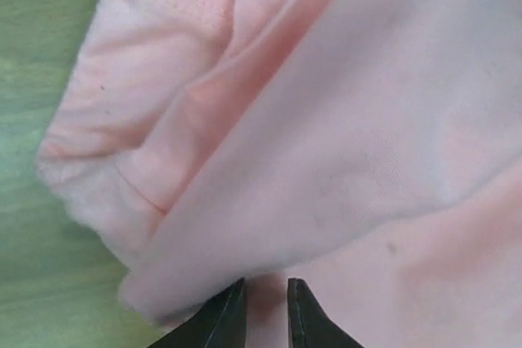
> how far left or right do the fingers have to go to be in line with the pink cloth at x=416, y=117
About 5.3 cm to the right.
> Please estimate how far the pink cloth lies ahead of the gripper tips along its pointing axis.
6.4 cm ahead.
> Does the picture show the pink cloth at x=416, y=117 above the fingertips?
Yes.
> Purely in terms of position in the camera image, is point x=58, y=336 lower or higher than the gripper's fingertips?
In the camera image, point x=58, y=336 appears lower than the gripper's fingertips.
